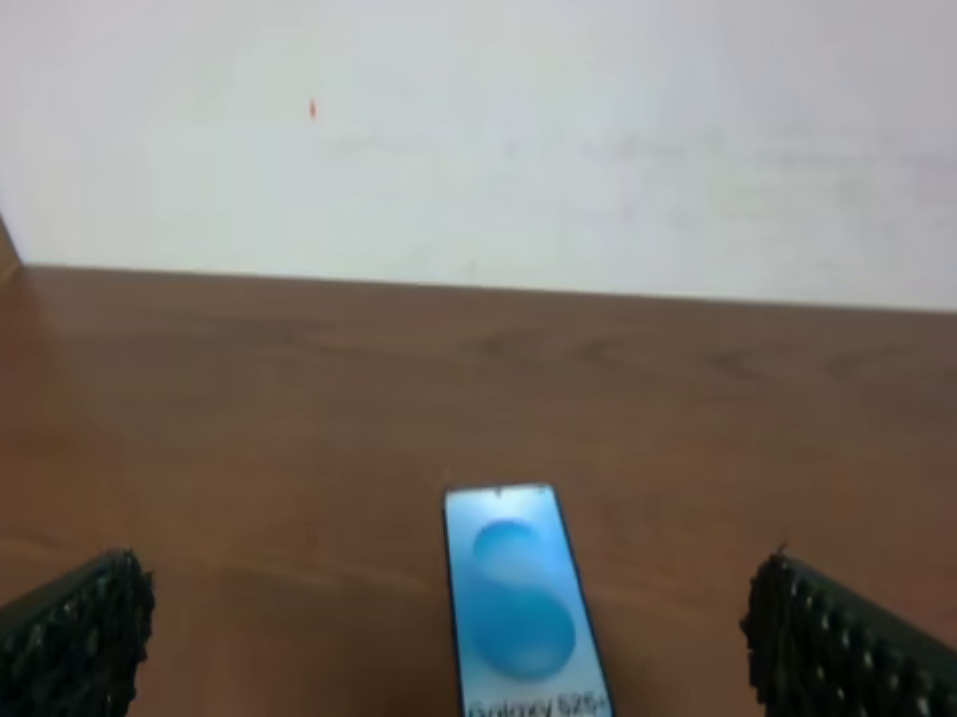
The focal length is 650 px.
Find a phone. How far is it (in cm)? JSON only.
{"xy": [532, 676], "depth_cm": 33.0}
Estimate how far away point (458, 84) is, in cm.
55.1
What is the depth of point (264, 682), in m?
0.338
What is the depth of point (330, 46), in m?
0.547
